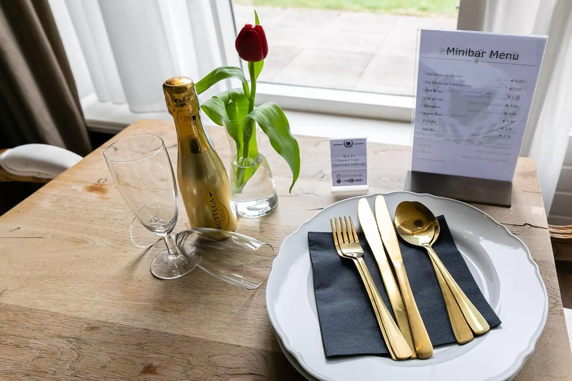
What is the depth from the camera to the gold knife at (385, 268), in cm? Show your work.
Edge pixels: (360, 199), (413, 357)
Physical span across the line of sight ≈ 22.7 cm
Apparent span = √((413 − 360)² + (357 − 199)²) = 167 px
Focal length ≈ 450 px
Depth = focal length × physical span ÷ apparent span = 450 × 22.7 ÷ 167 = 61.2 cm
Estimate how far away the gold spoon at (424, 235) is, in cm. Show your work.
Edge pixels: (401, 201), (487, 331)
Physical span across the line of sight ≈ 23.1 cm
Apparent span = √((487 − 401)² + (331 − 201)²) = 156 px
Depth = focal length × physical span ÷ apparent span = 450 × 23.1 ÷ 156 = 66.6 cm
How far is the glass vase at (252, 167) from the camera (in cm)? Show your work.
Edge pixels: (239, 120), (258, 216)
Physical span across the line of sight ≈ 15.9 cm
Apparent span = √((258 − 239)² + (216 − 120)²) = 98 px
Depth = focal length × physical span ÷ apparent span = 450 × 15.9 ÷ 98 = 73.0 cm
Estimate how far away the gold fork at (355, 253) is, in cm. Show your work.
Edge pixels: (335, 218), (401, 360)
Physical span across the line of sight ≈ 20.1 cm
Apparent span = √((401 − 335)² + (360 − 218)²) = 157 px
Depth = focal length × physical span ÷ apparent span = 450 × 20.1 ÷ 157 = 57.6 cm
